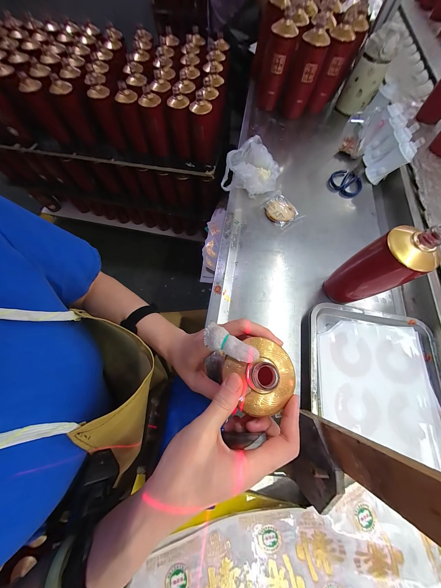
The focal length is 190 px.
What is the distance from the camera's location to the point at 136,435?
0.226m

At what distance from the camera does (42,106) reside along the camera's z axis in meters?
0.724

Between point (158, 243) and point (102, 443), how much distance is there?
1.160 m

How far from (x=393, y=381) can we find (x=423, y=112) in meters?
0.937

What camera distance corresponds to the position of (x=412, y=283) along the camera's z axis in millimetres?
439

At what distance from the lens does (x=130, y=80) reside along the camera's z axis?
66.2 centimetres

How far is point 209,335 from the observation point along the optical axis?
8.11 inches

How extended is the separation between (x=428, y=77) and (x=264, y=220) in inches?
40.78

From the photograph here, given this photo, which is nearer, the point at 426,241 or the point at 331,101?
the point at 426,241

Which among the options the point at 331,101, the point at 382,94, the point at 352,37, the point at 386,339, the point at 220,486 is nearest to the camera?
the point at 220,486

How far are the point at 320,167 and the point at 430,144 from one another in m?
0.333

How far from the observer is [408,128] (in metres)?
0.530

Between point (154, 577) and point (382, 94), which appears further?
point (382, 94)

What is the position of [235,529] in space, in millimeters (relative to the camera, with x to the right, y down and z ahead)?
(22, 348, 277)

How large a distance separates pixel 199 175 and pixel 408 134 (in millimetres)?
668

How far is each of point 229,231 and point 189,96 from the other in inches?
23.73

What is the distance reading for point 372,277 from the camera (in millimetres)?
331

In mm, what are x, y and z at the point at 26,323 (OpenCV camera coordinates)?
(-172, 27, 167)

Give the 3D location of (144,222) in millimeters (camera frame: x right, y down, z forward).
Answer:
(-478, -446, 1173)

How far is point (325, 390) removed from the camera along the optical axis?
13.66 inches

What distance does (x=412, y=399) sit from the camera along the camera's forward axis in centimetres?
35.3

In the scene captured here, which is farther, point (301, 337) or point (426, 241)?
point (301, 337)

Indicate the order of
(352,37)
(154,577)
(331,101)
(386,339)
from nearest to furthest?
(154,577)
(386,339)
(352,37)
(331,101)
